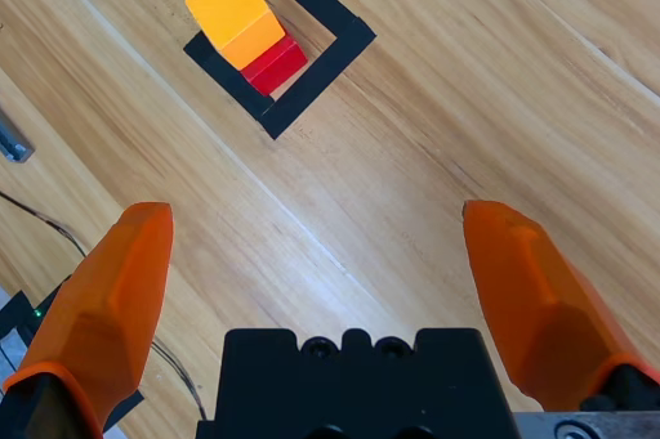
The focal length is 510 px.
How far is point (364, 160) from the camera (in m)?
0.348
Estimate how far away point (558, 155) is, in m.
0.322
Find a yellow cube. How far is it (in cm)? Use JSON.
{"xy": [231, 12], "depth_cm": 28.8}
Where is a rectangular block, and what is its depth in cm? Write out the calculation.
Position in the image: (280, 63)
Endpoints: (252, 85), (299, 47)
Apparent size = sqrt((299 - 252)^2 + (85 - 47)^2) = 60 px
Physical size: about 4.0 cm
Distance = focal length * physical size / apparent size = 510 * 4.0 / 60 = 34.0 cm
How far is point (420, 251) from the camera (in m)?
0.338
